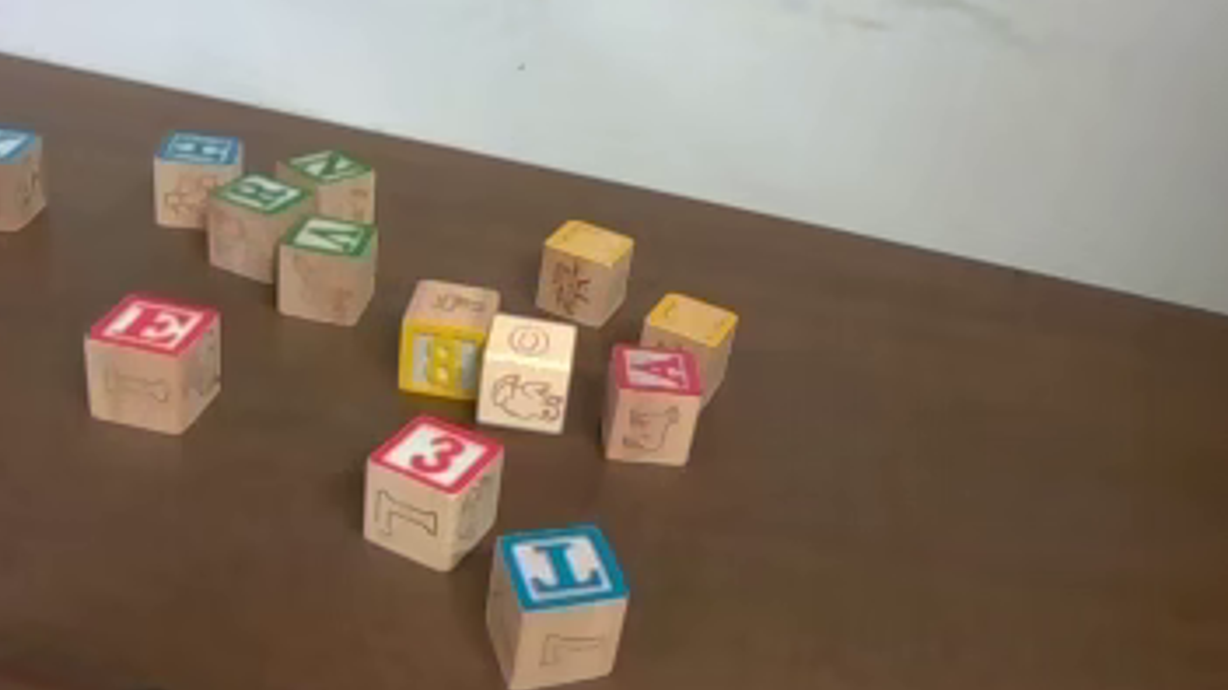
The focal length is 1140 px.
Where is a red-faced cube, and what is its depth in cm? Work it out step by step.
Pixel: (152, 345)
Edges: (152, 295), (152, 429)
Span in the image = 429 - 295 = 134 px
Physical span ≈ 4.3 cm
Distance from the camera = focal length * physical span / span in the image = 1140 * 4.3 / 134 = 36.6 cm
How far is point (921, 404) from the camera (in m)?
0.492
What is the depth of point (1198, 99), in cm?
59.5
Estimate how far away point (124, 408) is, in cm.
36.1
